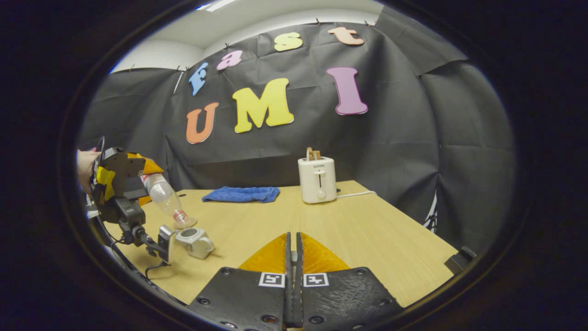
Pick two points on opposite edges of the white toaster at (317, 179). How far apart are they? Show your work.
Actual size ≈ 12.3 cm
Opposite edges: (300, 181), (334, 178)
Apparent size = √((334 − 300)² + (181 − 178)²) = 34 px
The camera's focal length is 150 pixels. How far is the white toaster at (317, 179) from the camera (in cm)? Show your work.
Depth = focal length × actual size / apparent size = 150 × 12.3 / 34 = 54.3 cm
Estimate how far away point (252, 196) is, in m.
0.603
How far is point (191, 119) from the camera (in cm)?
86.0
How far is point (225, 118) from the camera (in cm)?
80.6
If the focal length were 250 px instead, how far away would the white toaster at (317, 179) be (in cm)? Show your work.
Depth = focal length × actual size / apparent size = 250 × 12.3 / 34 = 90.4 cm
